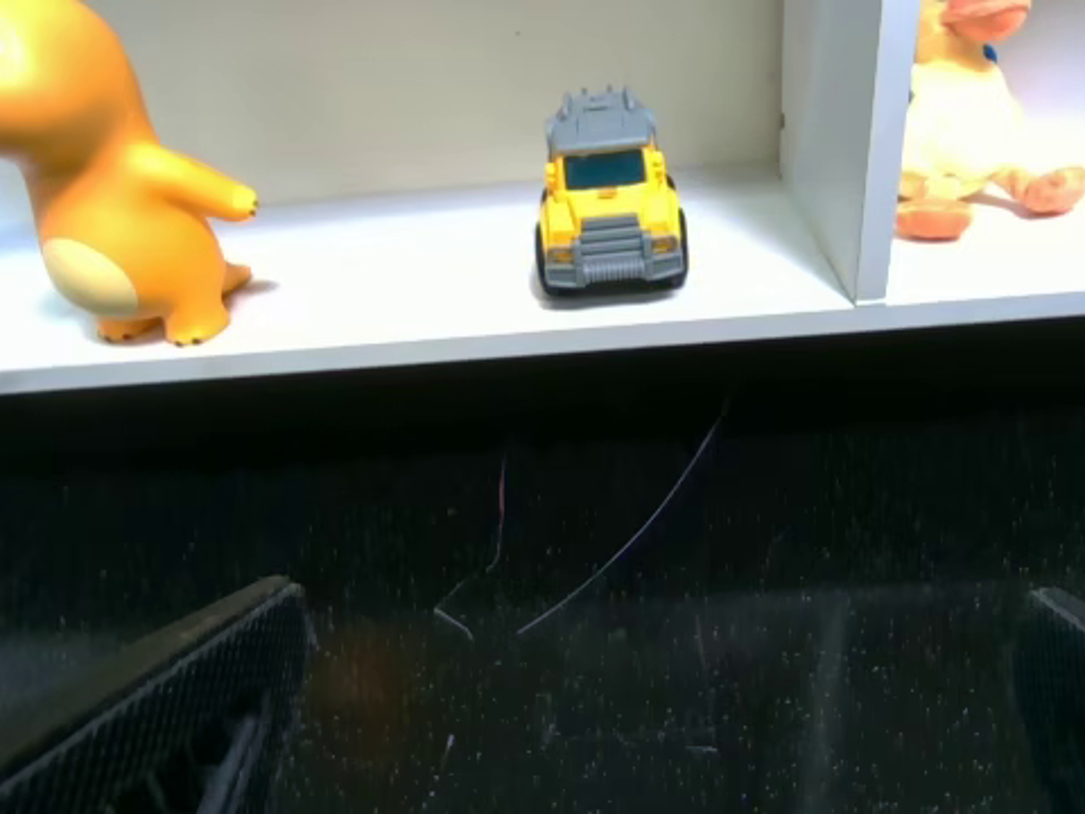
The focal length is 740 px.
1. Longest visible extent of the yellow toy truck at pixel <613, 218>?
about 73 mm
2. Width across the yellow toy truck at pixel <613, 218>, please.
about 50 mm
